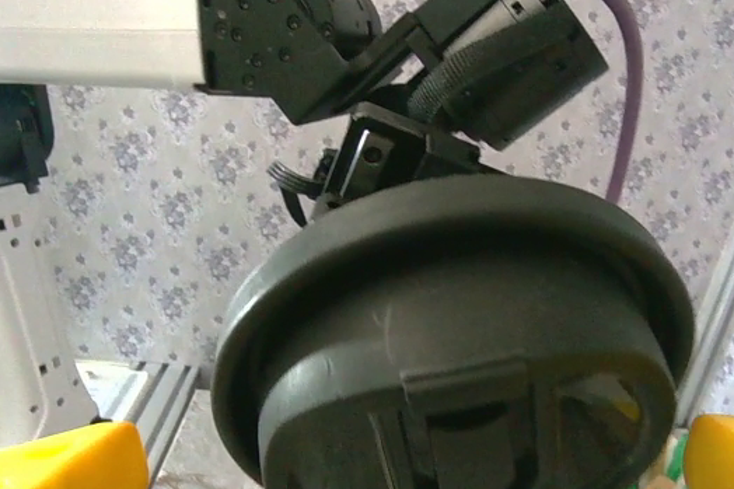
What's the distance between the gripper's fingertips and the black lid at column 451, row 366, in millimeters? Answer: 31
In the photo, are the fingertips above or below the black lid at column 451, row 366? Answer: below
